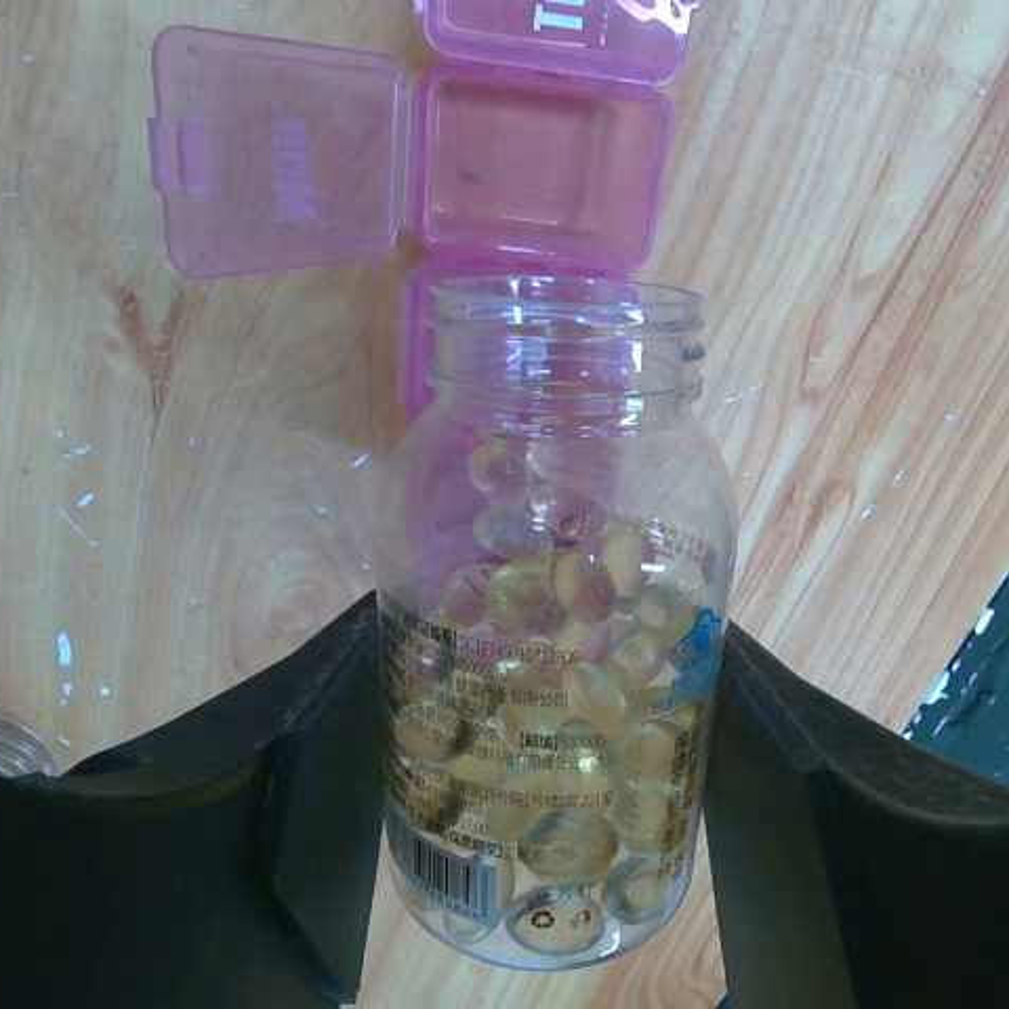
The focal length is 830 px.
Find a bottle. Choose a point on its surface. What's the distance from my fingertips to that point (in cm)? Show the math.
Where the fingertips would meet: at (549, 614), depth: about 14.9 cm
Bottle: at (556, 524), depth: about 10.2 cm
Forward = object depth - fingertip depth = 10.2 - 14.9 = -4.7 cm
Right of the fingertips: about 0.1 cm
Down from the fingertips: about -1.7 cm
Total distance = sqrt(forward^2 + right^2 + down^2) = sqrt((-4.7)^2 + 0.1^2 + (-1.7)^2) = 5.0 cm
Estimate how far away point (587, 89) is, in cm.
13.8
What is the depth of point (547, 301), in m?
0.098
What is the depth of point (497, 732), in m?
0.106
